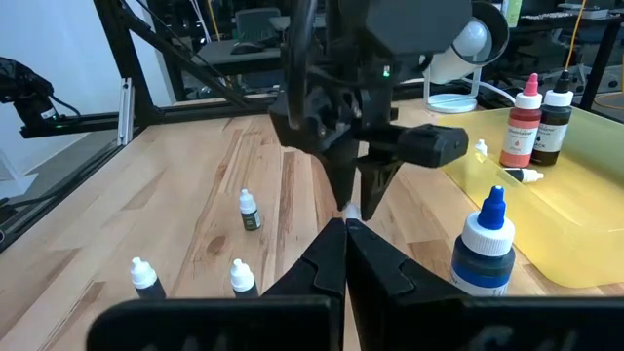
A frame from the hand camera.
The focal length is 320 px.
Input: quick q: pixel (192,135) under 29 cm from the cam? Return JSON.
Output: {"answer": false}
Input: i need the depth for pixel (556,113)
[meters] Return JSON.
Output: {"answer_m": 0.384}
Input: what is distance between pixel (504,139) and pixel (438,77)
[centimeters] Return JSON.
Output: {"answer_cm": 26.4}
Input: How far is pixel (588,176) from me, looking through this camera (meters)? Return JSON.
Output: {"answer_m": 0.387}
